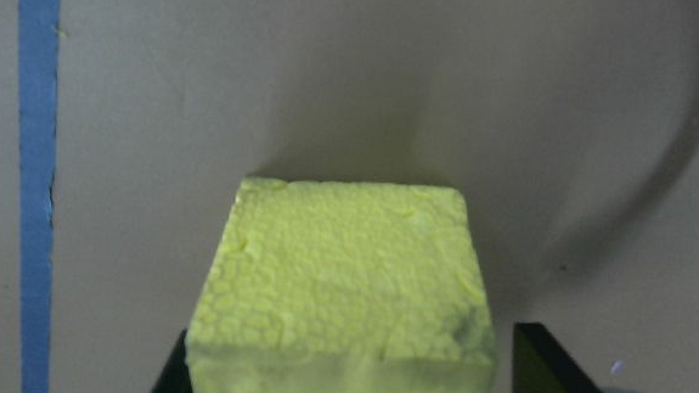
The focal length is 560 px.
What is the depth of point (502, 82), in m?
0.137
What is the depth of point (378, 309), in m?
0.112
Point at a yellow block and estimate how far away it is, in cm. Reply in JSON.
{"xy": [345, 293], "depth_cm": 11.5}
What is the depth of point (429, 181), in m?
0.152
